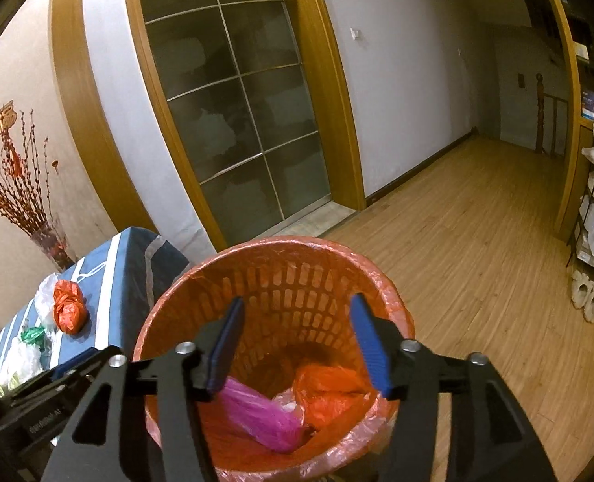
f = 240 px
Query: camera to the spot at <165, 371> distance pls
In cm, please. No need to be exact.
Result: 6 centimetres
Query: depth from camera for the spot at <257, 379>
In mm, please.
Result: 380 millimetres
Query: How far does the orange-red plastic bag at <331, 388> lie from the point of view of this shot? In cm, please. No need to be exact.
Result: 33 centimetres
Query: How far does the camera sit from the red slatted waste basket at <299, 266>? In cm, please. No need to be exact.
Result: 31 centimetres
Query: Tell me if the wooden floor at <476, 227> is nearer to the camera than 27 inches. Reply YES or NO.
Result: NO
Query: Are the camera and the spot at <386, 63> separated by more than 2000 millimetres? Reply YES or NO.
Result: NO
